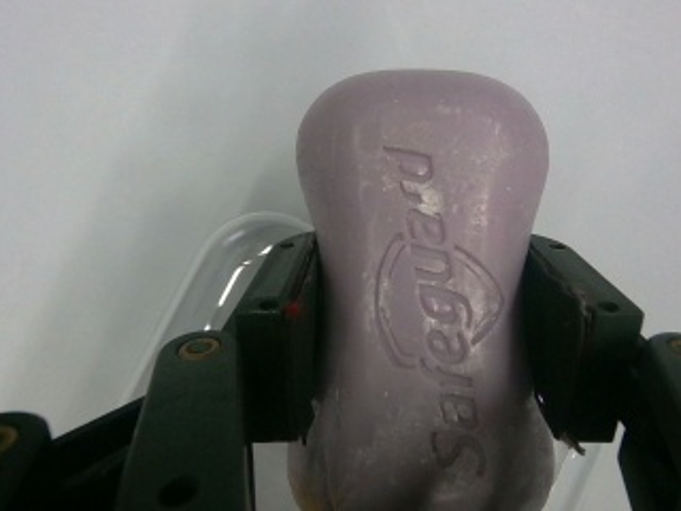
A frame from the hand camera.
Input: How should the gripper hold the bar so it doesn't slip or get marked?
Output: Gently but firmly, at its narrow waist.
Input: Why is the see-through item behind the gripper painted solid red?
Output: It isn't painted red; it is clear and colourless.
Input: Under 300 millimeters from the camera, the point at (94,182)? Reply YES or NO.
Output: YES
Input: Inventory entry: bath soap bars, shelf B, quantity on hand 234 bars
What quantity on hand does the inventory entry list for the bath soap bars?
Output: The entry lists 234 bars on hand.
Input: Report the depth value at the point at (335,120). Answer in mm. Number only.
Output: 86
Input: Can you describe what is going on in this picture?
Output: A dark two-jawed gripper is holding a pale purple bar with raised or carved lettering on its face. Behind it is a clear, rounded transparent object resting on a plain whitish surface.
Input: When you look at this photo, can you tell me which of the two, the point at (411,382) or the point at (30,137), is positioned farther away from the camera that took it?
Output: point at (30,137)
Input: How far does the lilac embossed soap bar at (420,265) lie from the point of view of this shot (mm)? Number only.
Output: 82
